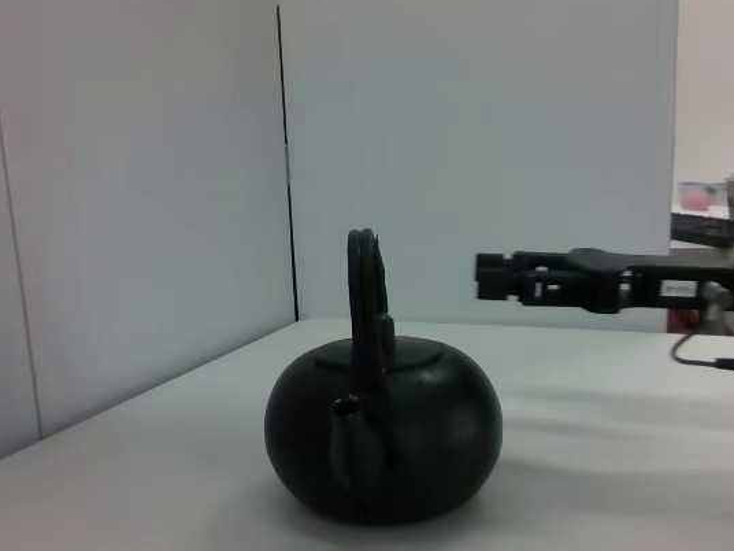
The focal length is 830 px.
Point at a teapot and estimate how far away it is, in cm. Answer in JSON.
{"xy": [385, 421], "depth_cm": 42.1}
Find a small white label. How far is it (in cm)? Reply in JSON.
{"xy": [671, 288], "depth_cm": 46.5}
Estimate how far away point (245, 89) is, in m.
0.892
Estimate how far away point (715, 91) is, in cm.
226.2
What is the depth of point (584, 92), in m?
0.820
